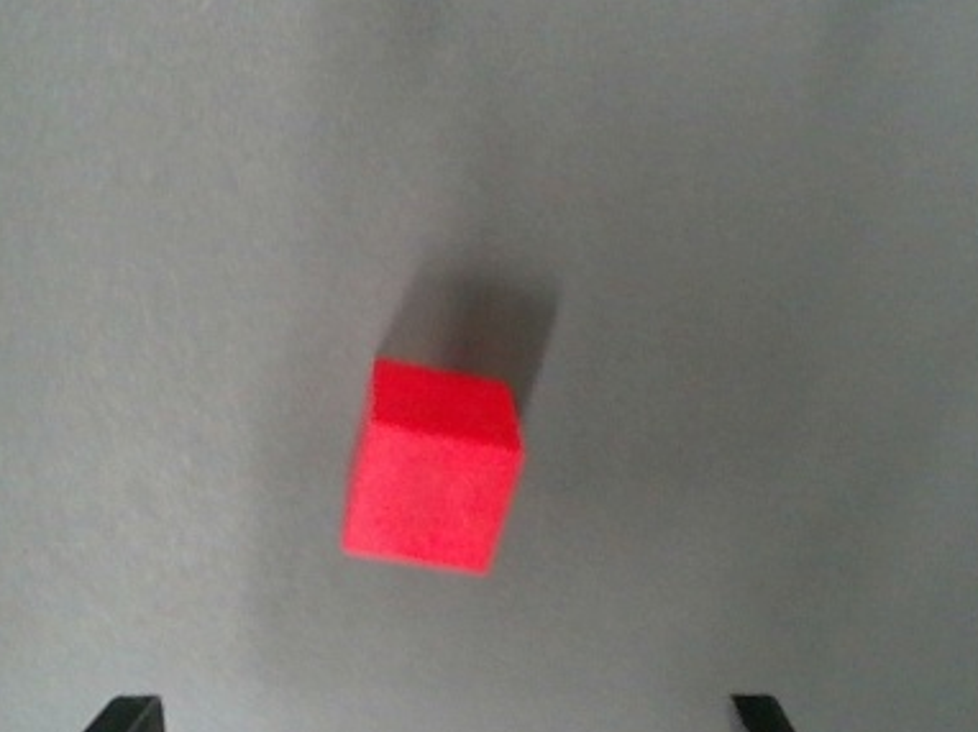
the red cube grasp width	1.4 inches.
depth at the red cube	8.6 inches.
